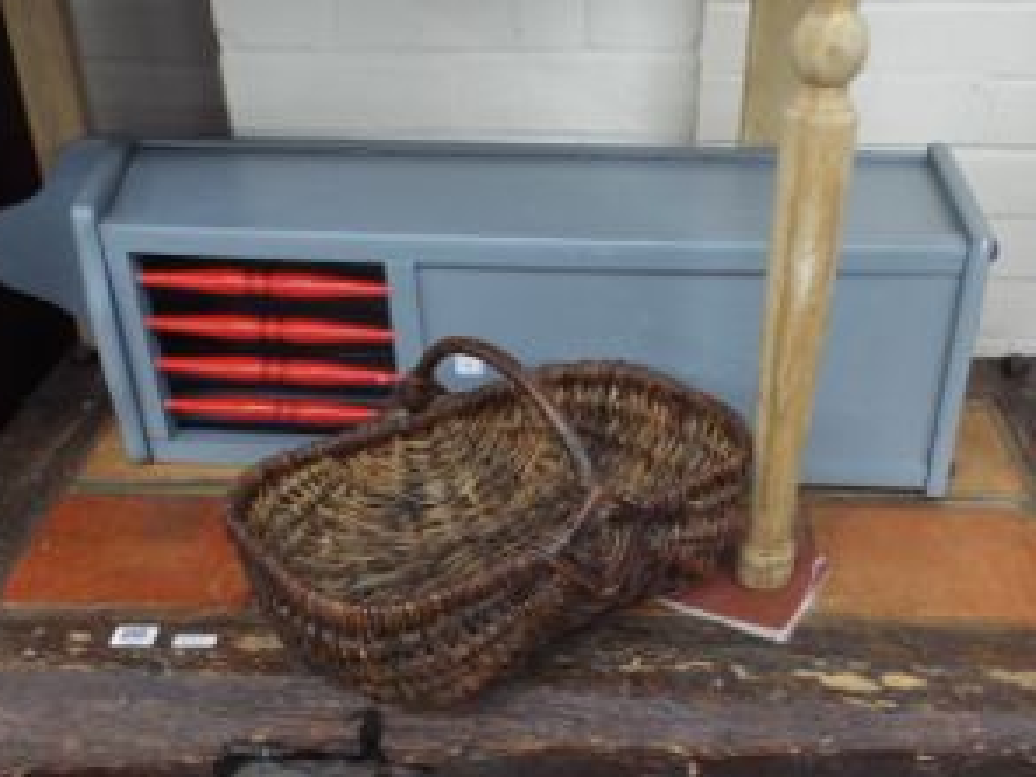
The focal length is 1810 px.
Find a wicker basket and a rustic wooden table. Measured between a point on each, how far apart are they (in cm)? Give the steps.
Wicker basket: pixel (488, 523), depth ≈ 142.9 cm
Rustic wooden table: pixel (607, 712), depth ≈ 130.9 cm
Difference in the image plane ≈ 16.6 cm
Depth difference = 142.9 - 130.9 = 12.0 cm
Distance = √(difference in the image plane² + depth difference²) = √(16.6² + 12.0²) = 20.5 cm
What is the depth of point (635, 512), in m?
1.287
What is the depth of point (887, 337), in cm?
144.9
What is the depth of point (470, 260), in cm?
143.5
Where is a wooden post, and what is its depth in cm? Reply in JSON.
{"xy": [803, 246], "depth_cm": 124.2}
